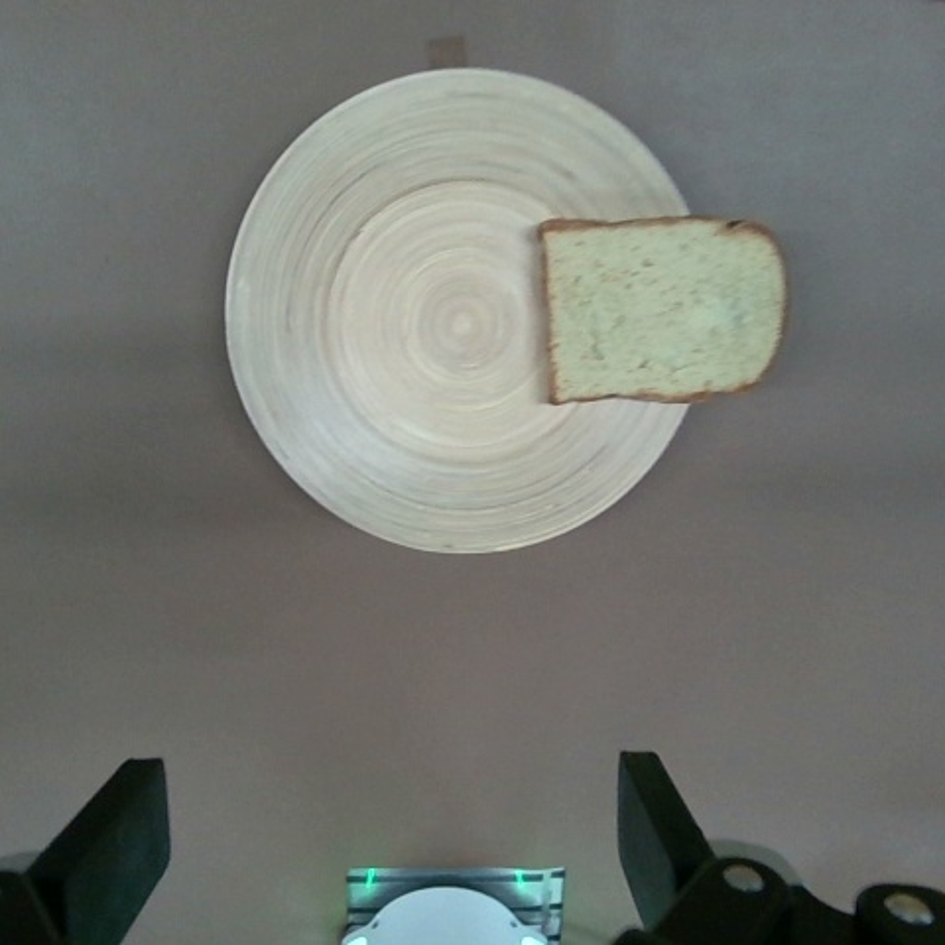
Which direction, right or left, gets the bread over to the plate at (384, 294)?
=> Left
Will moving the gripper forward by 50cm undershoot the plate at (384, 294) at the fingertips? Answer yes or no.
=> No
